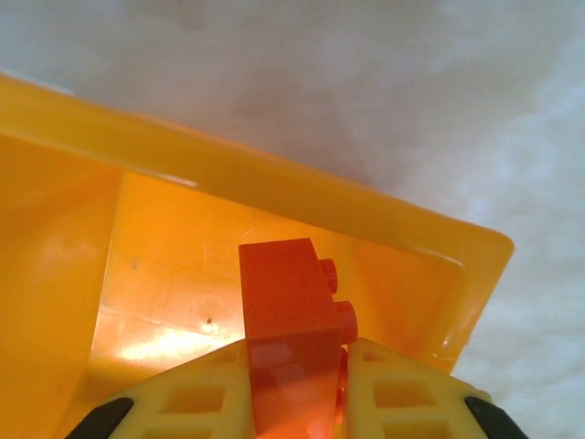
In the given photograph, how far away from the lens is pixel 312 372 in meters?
0.07

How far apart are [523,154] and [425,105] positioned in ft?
0.15

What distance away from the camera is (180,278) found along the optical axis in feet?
0.51

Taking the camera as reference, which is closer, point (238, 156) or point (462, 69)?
point (238, 156)

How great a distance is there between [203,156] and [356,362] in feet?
0.17

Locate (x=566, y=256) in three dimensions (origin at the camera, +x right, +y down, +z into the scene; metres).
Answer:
(0.124, 0.015, 0.161)

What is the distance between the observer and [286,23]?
13.0 cm

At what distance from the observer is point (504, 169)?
14.8 centimetres

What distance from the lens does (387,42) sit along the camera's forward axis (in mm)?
133

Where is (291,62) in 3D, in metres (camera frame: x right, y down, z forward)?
(-0.001, -0.060, 0.134)

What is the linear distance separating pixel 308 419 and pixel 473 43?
13.9cm

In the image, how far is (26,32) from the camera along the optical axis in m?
0.13

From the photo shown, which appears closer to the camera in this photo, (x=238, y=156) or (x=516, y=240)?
(x=238, y=156)

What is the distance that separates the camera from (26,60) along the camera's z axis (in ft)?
0.43

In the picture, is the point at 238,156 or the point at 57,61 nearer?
the point at 238,156

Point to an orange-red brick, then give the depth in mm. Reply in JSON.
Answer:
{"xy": [291, 312], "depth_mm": 74}

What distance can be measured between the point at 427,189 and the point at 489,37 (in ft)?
0.20

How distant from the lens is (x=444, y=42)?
0.13m
